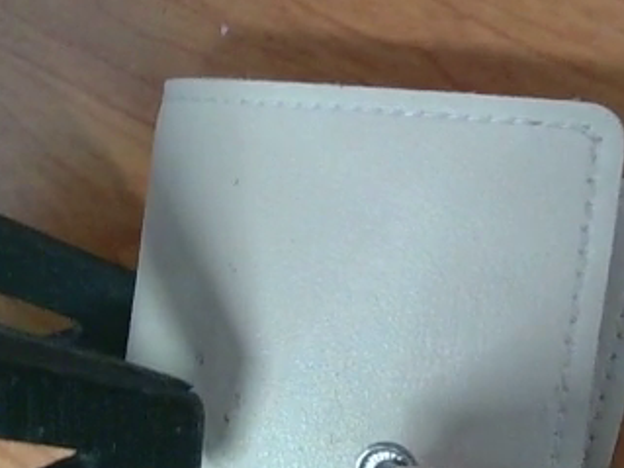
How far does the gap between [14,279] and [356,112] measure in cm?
6.3

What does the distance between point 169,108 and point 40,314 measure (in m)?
0.06

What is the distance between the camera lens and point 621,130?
9.1cm

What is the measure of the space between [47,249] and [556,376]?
8.2 centimetres

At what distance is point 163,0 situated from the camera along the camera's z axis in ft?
0.46

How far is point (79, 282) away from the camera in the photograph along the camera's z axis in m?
0.13

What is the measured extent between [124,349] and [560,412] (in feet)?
0.25

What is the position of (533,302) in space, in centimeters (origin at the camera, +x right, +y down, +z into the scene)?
(2.8, 0.9, 9.4)

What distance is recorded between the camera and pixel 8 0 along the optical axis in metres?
0.16

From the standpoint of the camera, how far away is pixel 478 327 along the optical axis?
0.10 meters

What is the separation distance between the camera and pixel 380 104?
10.2 cm

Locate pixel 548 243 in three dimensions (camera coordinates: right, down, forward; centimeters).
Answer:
(3.0, 0.1, 9.3)

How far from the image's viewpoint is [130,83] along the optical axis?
0.14 m

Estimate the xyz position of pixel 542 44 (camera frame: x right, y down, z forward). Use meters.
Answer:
(0.034, -0.028, 0.110)

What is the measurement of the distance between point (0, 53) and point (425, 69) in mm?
90

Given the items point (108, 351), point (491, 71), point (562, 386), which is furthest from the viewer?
point (108, 351)

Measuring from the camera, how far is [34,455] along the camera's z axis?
0.521 feet

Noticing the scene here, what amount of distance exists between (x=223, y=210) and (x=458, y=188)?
0.115ft

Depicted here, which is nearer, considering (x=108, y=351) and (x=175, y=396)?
(x=175, y=396)

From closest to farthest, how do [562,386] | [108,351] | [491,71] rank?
[562,386] < [491,71] < [108,351]

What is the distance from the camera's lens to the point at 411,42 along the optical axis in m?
0.12

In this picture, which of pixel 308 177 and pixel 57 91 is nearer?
pixel 308 177

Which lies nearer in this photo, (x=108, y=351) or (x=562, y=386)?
(x=562, y=386)
